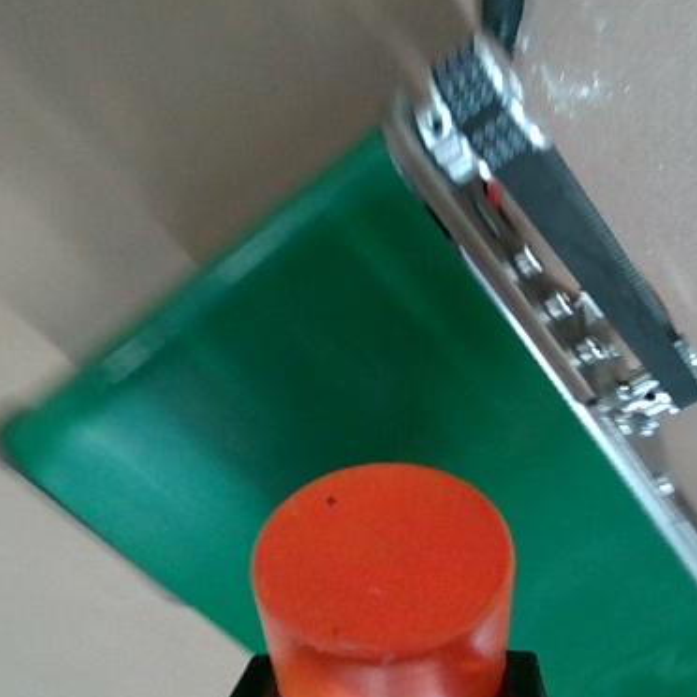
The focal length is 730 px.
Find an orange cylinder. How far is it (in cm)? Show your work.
Pixel: (383, 568)
Opposite edges: (272, 661), (504, 661)
Apparent size = 504 − 272 = 232 px
True size ≈ 3.9 cm
Distance from the camera = focal length × true size / apparent size = 730 × 3.9 / 232 = 12.3 cm
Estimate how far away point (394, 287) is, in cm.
17.1
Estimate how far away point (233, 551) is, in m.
0.23
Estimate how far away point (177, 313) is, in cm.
18.4
